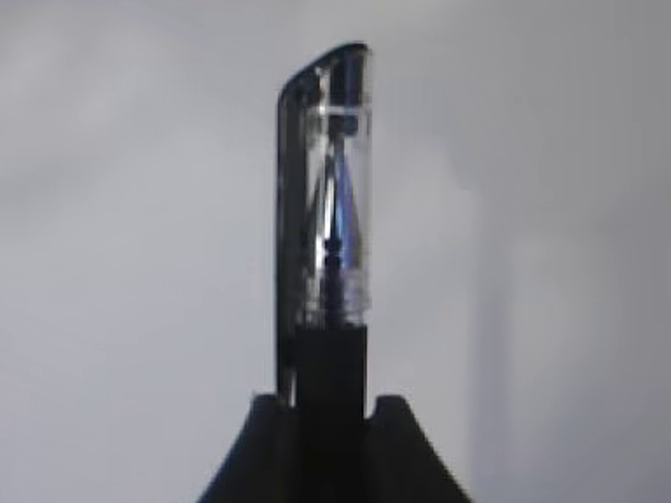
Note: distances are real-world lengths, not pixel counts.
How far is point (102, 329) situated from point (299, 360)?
153mm

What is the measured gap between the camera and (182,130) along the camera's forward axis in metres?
0.244

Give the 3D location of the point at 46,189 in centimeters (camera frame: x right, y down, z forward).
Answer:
(-8.6, -1.8, 25.5)

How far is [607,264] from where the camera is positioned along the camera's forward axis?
0.719ft

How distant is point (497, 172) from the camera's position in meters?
0.225

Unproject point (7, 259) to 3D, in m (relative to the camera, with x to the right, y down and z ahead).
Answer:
(-0.098, 0.002, 0.259)

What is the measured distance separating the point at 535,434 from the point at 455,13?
112 millimetres

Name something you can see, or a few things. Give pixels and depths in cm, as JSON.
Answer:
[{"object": "black pen", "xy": [327, 189], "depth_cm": 11.5}]

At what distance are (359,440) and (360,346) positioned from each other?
0.047 feet

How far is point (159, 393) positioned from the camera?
0.815 ft

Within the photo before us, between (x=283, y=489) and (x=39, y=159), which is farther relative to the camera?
(x=39, y=159)

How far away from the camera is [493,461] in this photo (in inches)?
8.93

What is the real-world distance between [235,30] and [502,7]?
2.89 inches

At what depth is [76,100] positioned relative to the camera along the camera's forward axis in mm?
252

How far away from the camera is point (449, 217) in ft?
0.747

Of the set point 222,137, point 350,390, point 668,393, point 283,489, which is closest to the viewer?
point 283,489

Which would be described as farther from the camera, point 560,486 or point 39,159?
point 39,159

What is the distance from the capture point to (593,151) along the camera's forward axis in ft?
0.719
